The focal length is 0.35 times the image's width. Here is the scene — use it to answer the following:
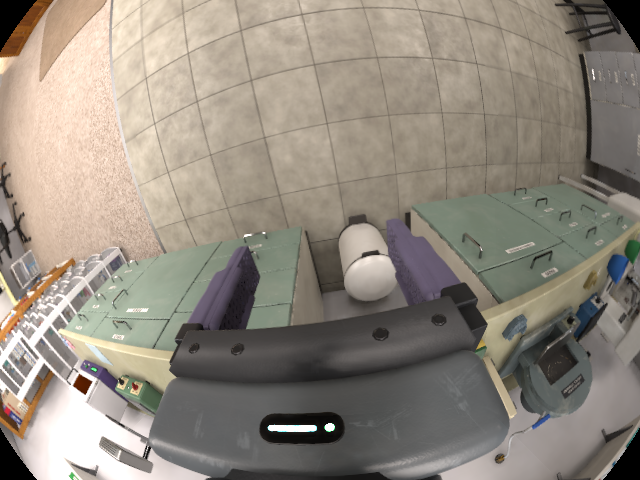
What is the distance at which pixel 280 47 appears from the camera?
76.7 centimetres

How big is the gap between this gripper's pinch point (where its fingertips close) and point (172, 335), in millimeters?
669

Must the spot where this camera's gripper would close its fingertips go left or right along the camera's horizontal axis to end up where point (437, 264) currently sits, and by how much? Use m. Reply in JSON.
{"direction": "right", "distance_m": 0.054}

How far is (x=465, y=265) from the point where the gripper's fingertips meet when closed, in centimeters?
65.4

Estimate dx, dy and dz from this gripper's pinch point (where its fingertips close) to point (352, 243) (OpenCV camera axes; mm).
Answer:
(151, 9, 874)

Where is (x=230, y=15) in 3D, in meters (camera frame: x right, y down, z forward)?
(-0.449, -1.127, 0.648)

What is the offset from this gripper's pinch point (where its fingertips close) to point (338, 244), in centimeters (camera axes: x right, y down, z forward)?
(10.3, 1.8, 107.6)

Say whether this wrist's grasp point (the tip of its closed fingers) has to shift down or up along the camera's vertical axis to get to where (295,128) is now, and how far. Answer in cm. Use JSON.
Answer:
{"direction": "up", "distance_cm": 53.5}

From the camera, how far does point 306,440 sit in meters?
0.03

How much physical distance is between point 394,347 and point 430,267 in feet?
0.17

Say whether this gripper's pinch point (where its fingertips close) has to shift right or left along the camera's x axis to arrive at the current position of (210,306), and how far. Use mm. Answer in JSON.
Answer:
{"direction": "left", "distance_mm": 52}

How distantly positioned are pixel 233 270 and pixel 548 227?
1.13 m

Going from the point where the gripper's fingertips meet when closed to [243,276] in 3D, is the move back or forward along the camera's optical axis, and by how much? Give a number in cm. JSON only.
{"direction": "back", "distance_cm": 2.1}

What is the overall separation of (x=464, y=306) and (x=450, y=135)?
1.25 m

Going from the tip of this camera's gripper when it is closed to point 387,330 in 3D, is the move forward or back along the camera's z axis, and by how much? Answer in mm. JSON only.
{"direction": "back", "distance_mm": 96}

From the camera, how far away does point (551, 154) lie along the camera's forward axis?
3.055 feet

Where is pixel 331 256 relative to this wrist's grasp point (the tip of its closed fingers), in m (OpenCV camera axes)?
(0.067, 0.089, 1.142)

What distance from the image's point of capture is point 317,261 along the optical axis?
1310 millimetres

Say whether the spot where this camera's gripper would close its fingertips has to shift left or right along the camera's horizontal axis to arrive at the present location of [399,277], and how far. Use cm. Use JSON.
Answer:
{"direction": "right", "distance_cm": 4.7}

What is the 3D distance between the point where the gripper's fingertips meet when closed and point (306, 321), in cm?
65.9
